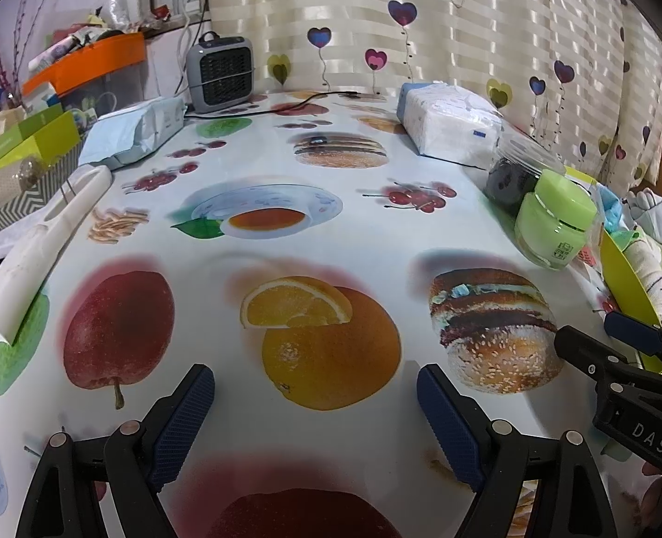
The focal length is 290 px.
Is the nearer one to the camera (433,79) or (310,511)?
(310,511)

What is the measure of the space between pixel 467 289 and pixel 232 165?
0.223m

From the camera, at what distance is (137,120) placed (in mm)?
228

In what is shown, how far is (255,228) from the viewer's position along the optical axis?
0.181 meters

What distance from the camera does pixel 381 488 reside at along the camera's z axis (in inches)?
3.27

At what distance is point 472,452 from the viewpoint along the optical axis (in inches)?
2.34

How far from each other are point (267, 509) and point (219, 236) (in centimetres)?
15.7

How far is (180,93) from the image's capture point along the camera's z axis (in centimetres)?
43.1

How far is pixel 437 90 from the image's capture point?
0.868 feet

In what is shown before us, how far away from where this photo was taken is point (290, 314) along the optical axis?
13.7cm

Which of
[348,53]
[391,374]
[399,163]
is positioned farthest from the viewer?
[348,53]

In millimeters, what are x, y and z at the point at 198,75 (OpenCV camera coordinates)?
(-201, -311, 339)

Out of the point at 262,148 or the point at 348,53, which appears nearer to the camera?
the point at 262,148

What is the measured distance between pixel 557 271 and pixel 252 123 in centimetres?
37.7

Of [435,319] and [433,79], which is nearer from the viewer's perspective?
[435,319]

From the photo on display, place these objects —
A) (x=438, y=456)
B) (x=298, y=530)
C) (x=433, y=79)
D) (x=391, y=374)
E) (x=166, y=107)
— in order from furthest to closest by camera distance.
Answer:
(x=433, y=79), (x=166, y=107), (x=391, y=374), (x=438, y=456), (x=298, y=530)

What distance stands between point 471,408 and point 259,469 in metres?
0.079

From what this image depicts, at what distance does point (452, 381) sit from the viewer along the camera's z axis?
4.54 inches

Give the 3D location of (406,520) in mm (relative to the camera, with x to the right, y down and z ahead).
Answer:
(31, 93, 73)

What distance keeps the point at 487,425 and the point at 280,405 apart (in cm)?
7.9

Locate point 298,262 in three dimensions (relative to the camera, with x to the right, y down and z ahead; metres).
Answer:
(-0.018, -0.003, 0.161)

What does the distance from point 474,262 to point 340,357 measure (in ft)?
0.362

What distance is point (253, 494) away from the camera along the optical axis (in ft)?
0.258
